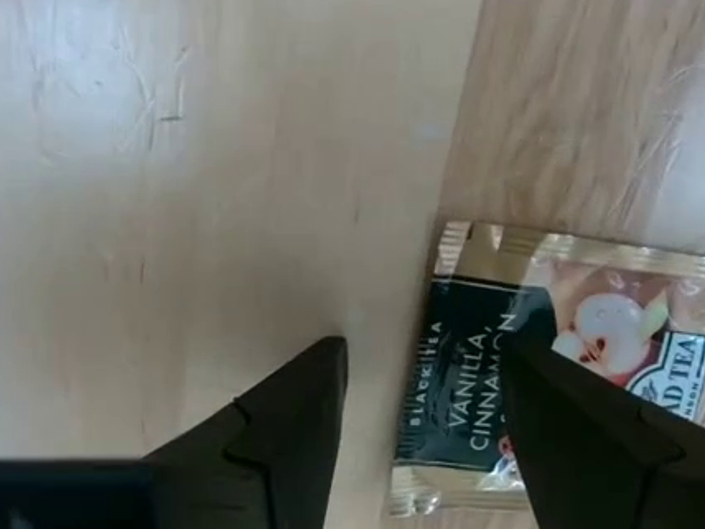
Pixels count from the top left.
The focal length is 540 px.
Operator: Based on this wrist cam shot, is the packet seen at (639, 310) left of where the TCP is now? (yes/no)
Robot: No
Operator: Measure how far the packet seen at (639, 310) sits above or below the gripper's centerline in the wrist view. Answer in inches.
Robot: 0.4 inches up
